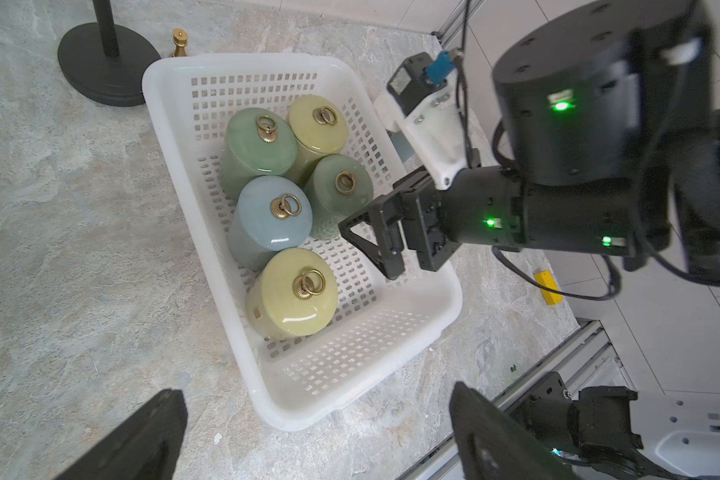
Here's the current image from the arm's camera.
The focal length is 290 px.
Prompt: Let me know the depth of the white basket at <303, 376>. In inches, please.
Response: About 11.5 inches.

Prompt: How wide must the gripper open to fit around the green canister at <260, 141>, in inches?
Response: About 3.4 inches.

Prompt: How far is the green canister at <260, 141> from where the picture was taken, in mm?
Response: About 314 millimetres.

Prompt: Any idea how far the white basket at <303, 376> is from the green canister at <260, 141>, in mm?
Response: About 234 millimetres.

